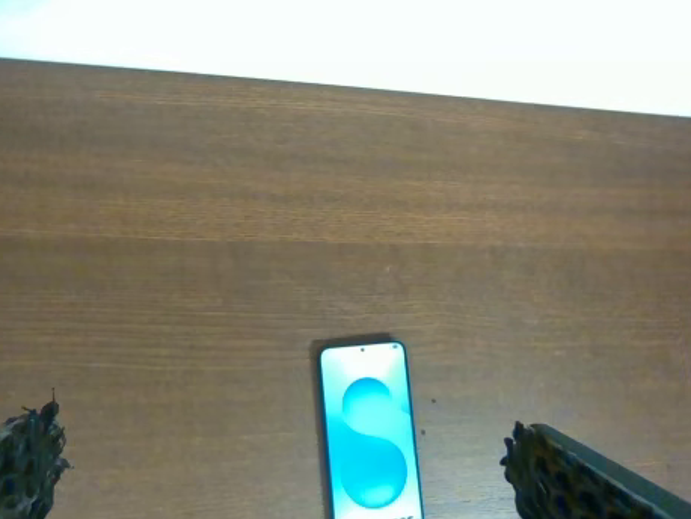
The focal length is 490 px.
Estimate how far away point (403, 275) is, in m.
0.43
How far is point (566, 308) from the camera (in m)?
0.46
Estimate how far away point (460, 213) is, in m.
0.46
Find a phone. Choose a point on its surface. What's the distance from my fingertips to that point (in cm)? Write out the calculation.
Where the fingertips would meet: at (289, 446), depth ≈ 9.5 cm
Phone: at (364, 377), depth ≈ 40.3 cm
Ahead = object depth - fingertip depth = 40.3 - 9.5 = 30.8 cm
Right of the fingertips ≈ 5.9 cm
Down from the fingertips ≈ 5.3 cm
Straight-line distance = sqrt(ahead^2 + right^2 + down^2) = sqrt(30.8^2 + 5.9^2 + 5.3^2) = 31.8 cm
